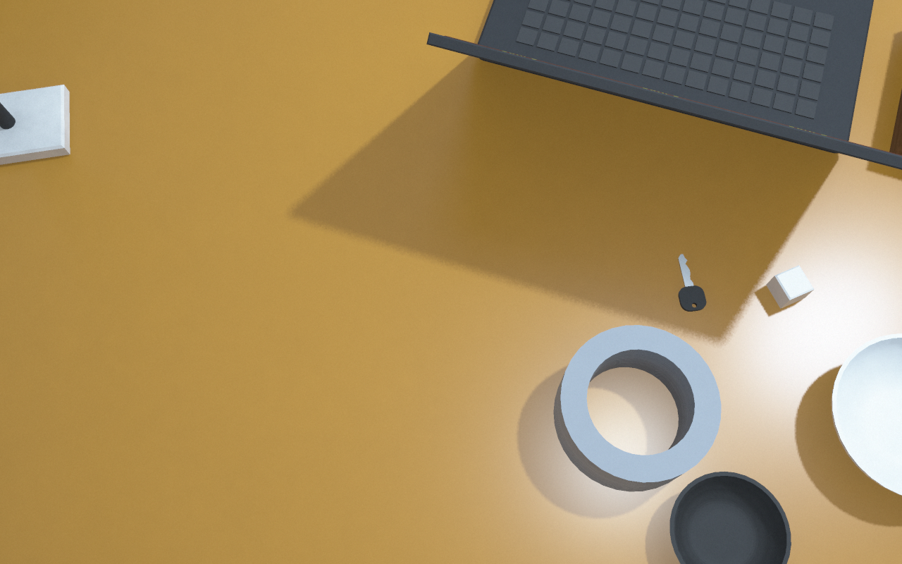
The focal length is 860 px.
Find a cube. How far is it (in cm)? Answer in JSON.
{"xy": [790, 286], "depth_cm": 66.5}
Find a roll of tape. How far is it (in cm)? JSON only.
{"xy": [672, 373], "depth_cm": 63.2}
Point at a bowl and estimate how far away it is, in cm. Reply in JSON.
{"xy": [728, 522], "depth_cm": 62.0}
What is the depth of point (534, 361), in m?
0.669
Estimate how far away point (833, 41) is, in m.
0.758
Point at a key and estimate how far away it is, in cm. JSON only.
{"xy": [690, 290], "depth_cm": 68.6}
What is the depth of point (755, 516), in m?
0.619
